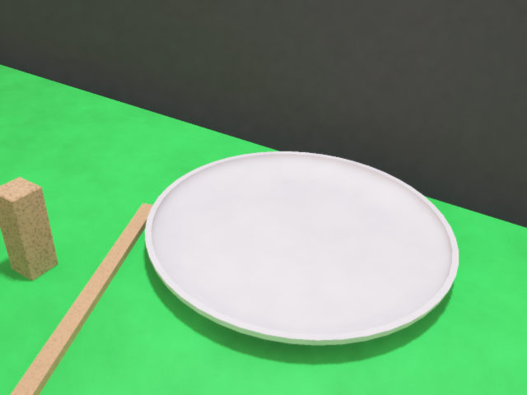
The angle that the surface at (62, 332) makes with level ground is 0°.
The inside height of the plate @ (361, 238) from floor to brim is 0.6 inches.
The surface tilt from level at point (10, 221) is 90°.
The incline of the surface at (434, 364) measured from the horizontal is 0°.
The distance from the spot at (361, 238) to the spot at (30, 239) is 9.5 inches.
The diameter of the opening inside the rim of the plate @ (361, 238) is 8.9 inches.
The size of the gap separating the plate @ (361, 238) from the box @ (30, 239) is 2.5 inches.
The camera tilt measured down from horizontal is 33°.
